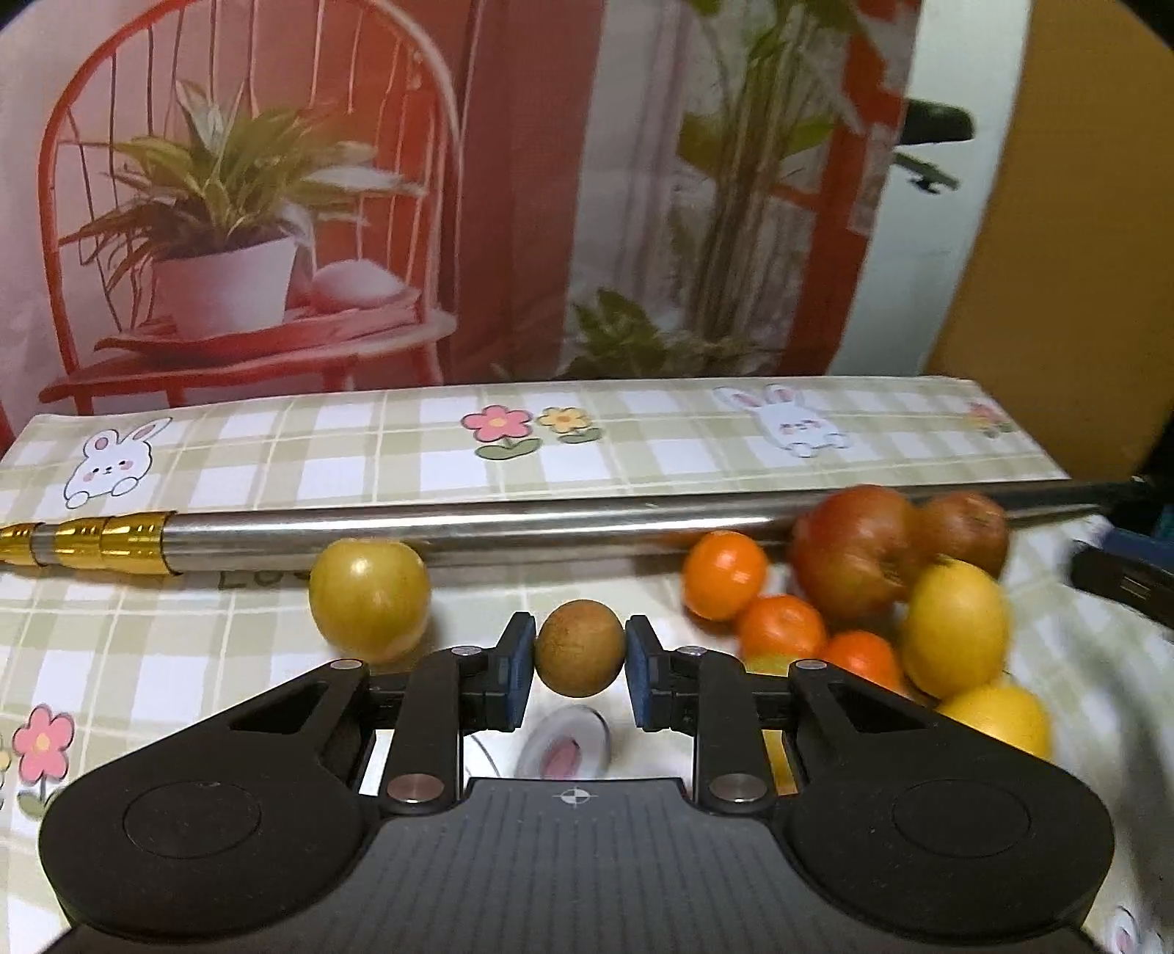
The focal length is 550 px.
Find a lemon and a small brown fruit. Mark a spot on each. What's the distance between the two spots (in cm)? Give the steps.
Lemon: pixel (1009, 713), depth ≈ 14.1 cm
Small brown fruit: pixel (580, 637), depth ≈ 13.3 cm
Offset in the image plane ≈ 16.5 cm
Depth offset = 14.1 − 13.3 = 0.8 cm
Total distance = √(offset in the image plane² + depth offset²) = √(16.5² + 0.8²) = 16.5 cm
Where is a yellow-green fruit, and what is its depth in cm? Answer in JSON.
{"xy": [368, 588], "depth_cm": 17.2}
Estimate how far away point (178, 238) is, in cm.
34.7
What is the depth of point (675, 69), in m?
0.384
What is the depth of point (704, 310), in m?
0.580
